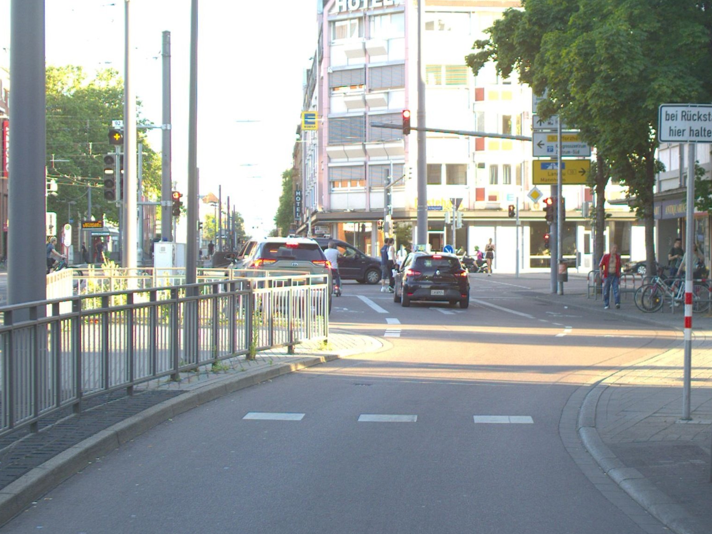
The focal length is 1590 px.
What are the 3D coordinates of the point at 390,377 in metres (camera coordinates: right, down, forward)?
(0.39, 1.25, 18.15)

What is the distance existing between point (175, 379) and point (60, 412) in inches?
131

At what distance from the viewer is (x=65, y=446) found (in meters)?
11.1

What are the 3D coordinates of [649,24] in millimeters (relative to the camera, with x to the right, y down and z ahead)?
(5961, -4886, 32385)

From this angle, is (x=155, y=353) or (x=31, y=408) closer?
(x=31, y=408)

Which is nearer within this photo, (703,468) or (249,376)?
(703,468)

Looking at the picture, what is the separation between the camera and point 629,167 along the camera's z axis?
41.4 meters

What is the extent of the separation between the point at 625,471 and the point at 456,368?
8.95 metres

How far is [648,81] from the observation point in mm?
31954

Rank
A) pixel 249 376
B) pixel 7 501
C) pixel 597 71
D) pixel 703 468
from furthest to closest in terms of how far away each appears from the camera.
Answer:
pixel 597 71, pixel 249 376, pixel 703 468, pixel 7 501

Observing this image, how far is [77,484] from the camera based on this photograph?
10.1 meters

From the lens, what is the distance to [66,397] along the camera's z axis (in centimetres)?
1218

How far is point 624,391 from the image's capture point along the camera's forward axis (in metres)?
17.0

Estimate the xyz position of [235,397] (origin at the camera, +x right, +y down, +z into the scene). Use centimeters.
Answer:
(-119, 127, 1568)

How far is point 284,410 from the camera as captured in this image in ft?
48.5

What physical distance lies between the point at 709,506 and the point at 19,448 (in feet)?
15.5

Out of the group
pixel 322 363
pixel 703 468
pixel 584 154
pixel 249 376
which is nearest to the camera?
pixel 703 468

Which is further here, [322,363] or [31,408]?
[322,363]

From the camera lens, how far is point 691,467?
432 inches

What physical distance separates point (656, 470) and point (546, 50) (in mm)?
31279

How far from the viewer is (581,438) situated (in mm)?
13080

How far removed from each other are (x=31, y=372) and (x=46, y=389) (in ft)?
1.42

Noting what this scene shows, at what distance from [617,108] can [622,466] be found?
22305 mm
